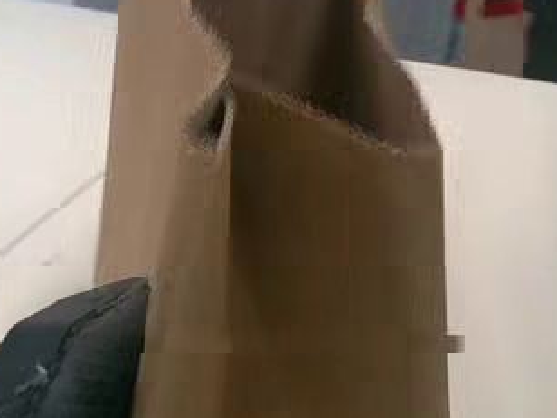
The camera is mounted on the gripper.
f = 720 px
[request] Compute the depth of point x=382, y=408 in camera coordinates. Measure in centimetres. Roughly is fine. Tell me briefly.
[reply] Along the camera's viewing axis, point x=382, y=408 is 10 cm out.
[request] Compute the depth of point x=216, y=160 in camera coordinates. Measure in centimetres. Roughly is fine. Tell me briefly.
[reply] Along the camera's viewing axis, point x=216, y=160 is 8 cm out.
[request] Compute the depth of point x=64, y=230 in camera coordinates. Measure in centimetres. Roughly is fine. Tell me briefly.
[reply] Along the camera's viewing axis, point x=64, y=230 is 34 cm out.
[request] Compute the depth of point x=554, y=221 in camera coordinates. Measure in centimetres. Roughly is fine. Tell me briefly.
[reply] Along the camera's viewing axis, point x=554, y=221 is 38 cm out.
[request] Compute the depth of point x=49, y=406 in camera coordinates. Measure in centimetres. Roughly is fine. Tell me briefly.
[reply] Along the camera's viewing axis, point x=49, y=406 is 7 cm out.
[request] Compute the depth of point x=38, y=275 in camera coordinates. Measure in centimetres. Roughly is fine. Tell me briefly.
[reply] Along the camera's viewing axis, point x=38, y=275 is 31 cm out.
[request] If I'm looking through this camera, how far away is point x=170, y=388 in centimetres? Roughly is fine. Tell me briefly.
[reply] Point x=170, y=388 sits 8 cm from the camera.
[request] Please compute the straight-line distance between point x=49, y=406 and point x=216, y=160. Measure in centimetres. Roughly is fine. Tell me briefly.
[reply] Point x=49, y=406 and point x=216, y=160 sit about 3 cm from each other.
